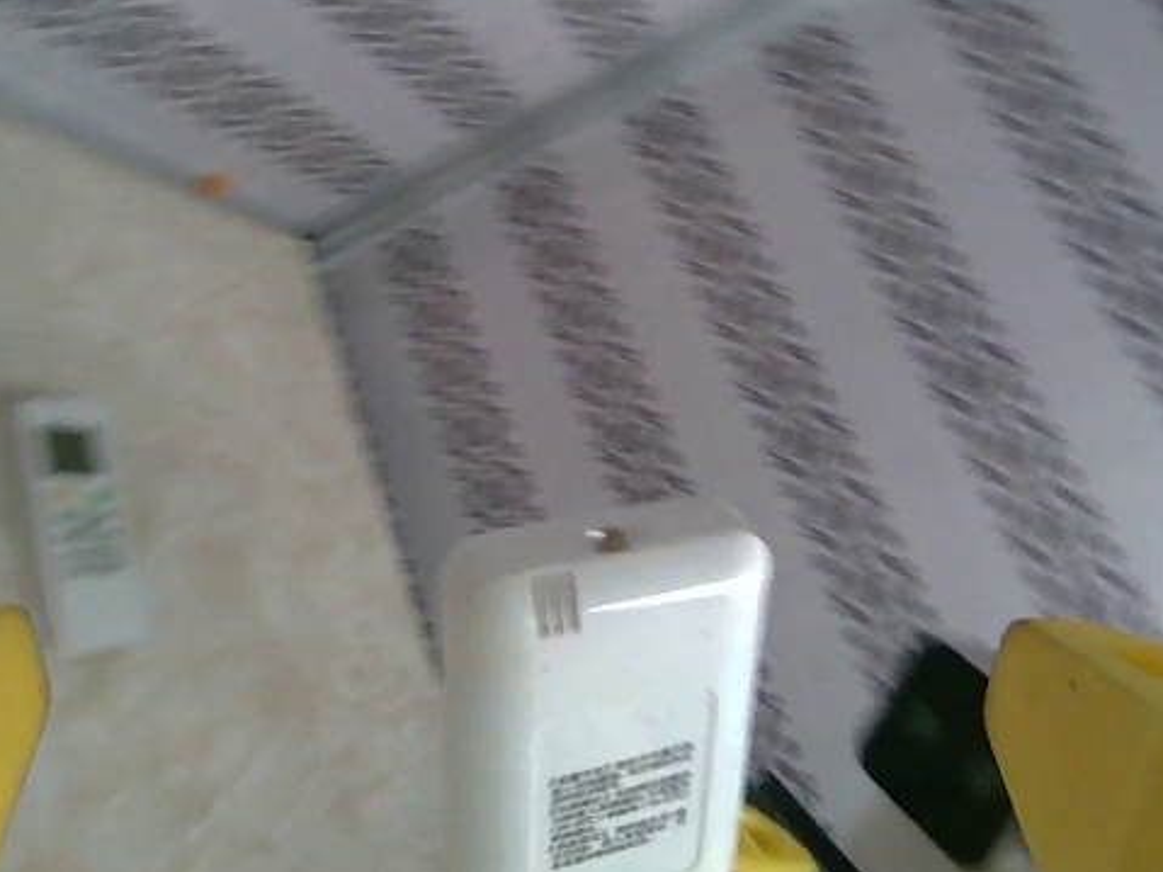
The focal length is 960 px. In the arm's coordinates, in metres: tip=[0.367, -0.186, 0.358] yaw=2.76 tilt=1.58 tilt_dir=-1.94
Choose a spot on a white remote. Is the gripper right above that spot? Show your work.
White remote: pixel (91, 581)
Where the gripper would land: left of the picture
Error right in the picture ≈ 0.115 m
Error up in the picture ≈ 0.298 m
Picture right, in the arm's axes = (cos(yaw), sin(yaw)) = (cos(2.76), sin(2.76)) = (-0.928, 0.372)
Picture up, in the arm's axes = (-sin(yaw), cos(yaw)) = (-0.372, -0.928)
Move = error right × picture right + error up × picture up = 0.115 × (-0.928, 0.372) + 0.298 × (-0.372, -0.928) = (-0.218, -0.234) m
Goal = tip + move = (0.367, -0.186) + (-0.218, -0.234) = (0.149, -0.420) m
Distance to move = √((-0.218)² + (-0.234)²) = 0.320 m
Lined up (within 0.02 m)? 0.320 ≥ 0.02, so no
